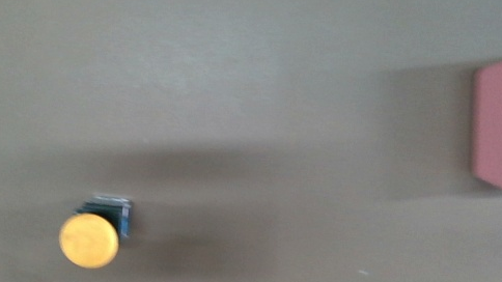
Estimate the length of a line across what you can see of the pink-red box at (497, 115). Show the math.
Real span ≈ 9.6 cm
Endpoints: (497, 62), (497, 186)
Span in the image = 186 - 62 = 124 px
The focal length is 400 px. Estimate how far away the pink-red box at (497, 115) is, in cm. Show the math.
Depth = focal length · real span / span in the image = 400 · 9.6 / 124 = 31.0 cm
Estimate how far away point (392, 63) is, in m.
0.331
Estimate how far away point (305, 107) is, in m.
0.337
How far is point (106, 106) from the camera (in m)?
0.335
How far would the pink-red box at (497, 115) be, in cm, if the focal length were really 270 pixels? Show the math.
Depth = focal length · real span / span in the image = 270 · 9.6 / 124 = 20.9 cm
